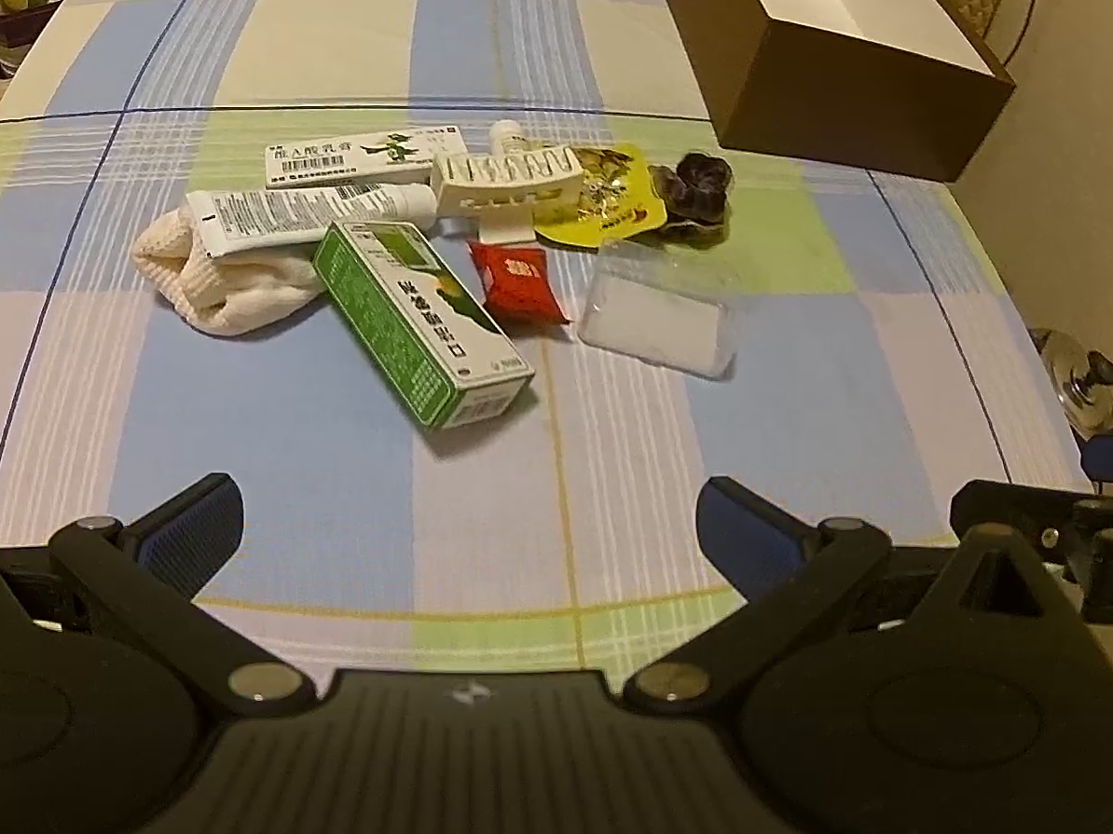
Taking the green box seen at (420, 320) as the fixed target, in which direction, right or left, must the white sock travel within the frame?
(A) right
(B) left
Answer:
(A)
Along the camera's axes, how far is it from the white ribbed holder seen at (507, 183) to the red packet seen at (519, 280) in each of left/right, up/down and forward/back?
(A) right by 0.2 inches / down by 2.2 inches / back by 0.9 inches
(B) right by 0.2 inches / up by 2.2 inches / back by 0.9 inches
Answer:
(A)
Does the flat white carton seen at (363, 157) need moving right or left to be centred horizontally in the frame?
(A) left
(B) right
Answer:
(B)
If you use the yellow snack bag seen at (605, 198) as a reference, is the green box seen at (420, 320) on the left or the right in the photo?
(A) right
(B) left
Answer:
(B)
